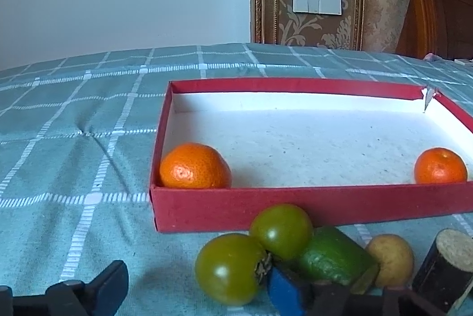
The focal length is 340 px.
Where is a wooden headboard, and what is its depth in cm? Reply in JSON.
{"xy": [455, 18], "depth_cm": 91.5}
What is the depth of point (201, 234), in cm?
19.9
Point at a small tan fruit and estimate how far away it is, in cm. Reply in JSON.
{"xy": [392, 253], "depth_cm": 14.7}
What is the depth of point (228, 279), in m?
0.14
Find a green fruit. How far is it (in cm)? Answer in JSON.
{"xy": [282, 228], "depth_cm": 16.1}
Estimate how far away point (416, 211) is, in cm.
19.0
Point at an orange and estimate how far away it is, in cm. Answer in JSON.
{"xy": [192, 165], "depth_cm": 18.6}
